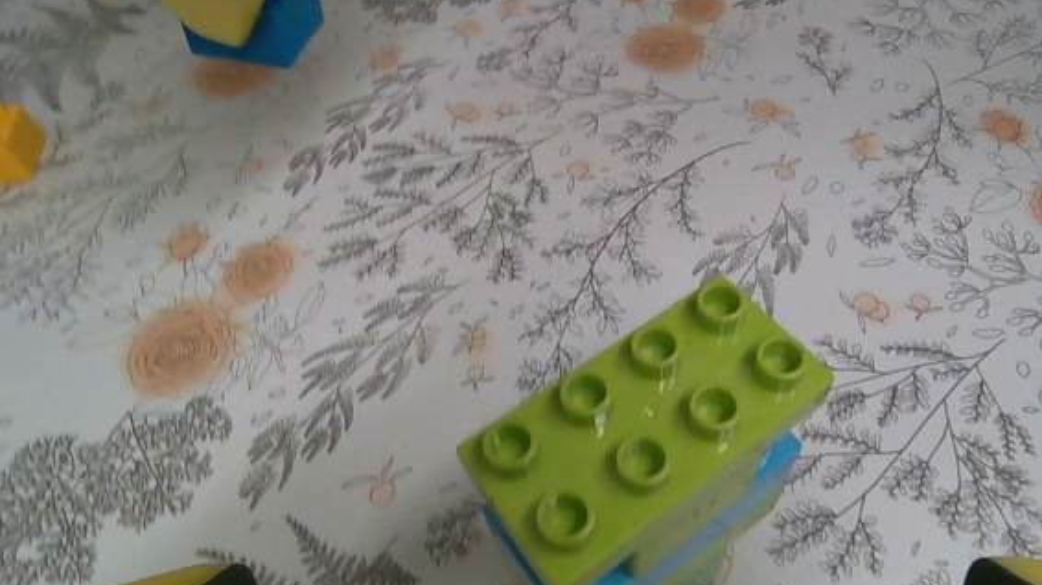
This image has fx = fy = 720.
Would the blue brick seen at (291,10) need a longer hook than the lime green lego brick seen at (608,455) to pull it in to the camera? Format: JSON
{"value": "yes"}
Once the image is turned upside down by a half-turn rotation, is the lime green lego brick seen at (608,455) on the left or right of the blue brick seen at (291,10)? Format: JSON
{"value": "left"}
Measuring x from the photo's centre, increasing to the left, is the blue brick seen at (291,10)'s horizontal error positive or negative? Format: JSON
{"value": "positive"}
If a second camera were placed far out along the first camera's view direction, facing back at it, which object would it see as more distant, the blue brick seen at (291,10) or the lime green lego brick seen at (608,455)? Format: JSON
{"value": "the lime green lego brick"}
